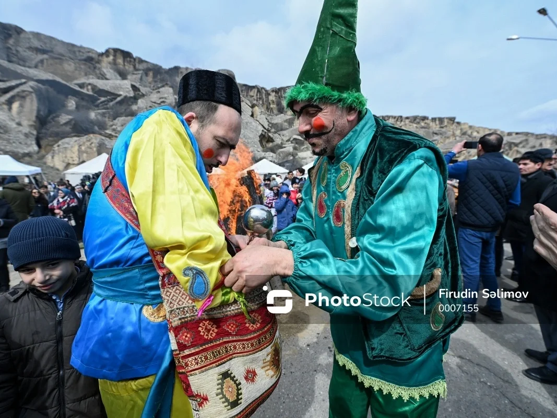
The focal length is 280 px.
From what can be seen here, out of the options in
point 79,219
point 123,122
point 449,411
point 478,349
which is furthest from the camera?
point 123,122

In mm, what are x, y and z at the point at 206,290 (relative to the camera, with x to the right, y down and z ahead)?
(-270, 307, 1046)

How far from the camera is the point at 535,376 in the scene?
10.1 feet

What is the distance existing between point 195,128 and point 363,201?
1.00 m

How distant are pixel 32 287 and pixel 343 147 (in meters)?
2.05

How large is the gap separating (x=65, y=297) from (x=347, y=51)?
2226mm

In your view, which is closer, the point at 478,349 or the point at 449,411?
the point at 449,411

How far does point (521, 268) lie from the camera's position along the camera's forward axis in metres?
5.45

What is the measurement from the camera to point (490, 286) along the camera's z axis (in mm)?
4392

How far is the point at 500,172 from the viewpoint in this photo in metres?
4.07

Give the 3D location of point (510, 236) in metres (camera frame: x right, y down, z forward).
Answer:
(4.37, 0.52, 5.40)

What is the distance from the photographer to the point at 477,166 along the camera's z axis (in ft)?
13.4

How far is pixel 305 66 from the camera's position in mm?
1646

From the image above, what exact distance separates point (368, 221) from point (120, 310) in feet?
4.00

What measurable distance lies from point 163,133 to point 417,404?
1.86 meters

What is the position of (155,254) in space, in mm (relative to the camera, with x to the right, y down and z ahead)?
(-506, 188, 1138)

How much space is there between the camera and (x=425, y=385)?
60.3 inches

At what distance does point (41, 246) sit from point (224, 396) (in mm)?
1382

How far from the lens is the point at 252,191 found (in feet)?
20.8

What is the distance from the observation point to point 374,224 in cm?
129

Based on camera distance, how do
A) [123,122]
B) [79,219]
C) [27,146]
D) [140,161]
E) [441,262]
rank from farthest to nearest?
1. [123,122]
2. [27,146]
3. [79,219]
4. [441,262]
5. [140,161]

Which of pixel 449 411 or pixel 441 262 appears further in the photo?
pixel 449 411

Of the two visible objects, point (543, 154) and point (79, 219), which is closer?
point (543, 154)
